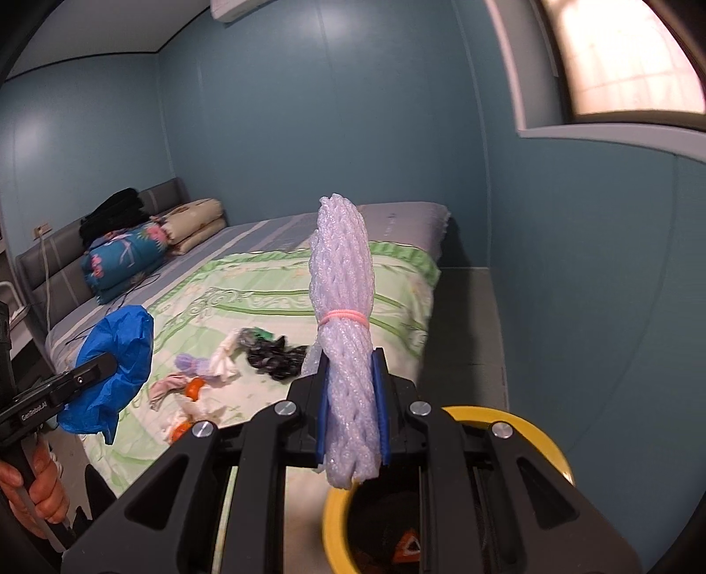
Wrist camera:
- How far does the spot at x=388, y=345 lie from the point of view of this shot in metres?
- 0.497m.
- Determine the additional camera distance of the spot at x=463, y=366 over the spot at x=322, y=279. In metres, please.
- 0.890m.
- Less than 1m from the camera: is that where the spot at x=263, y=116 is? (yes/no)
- No.
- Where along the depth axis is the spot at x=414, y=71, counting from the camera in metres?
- 1.193m.
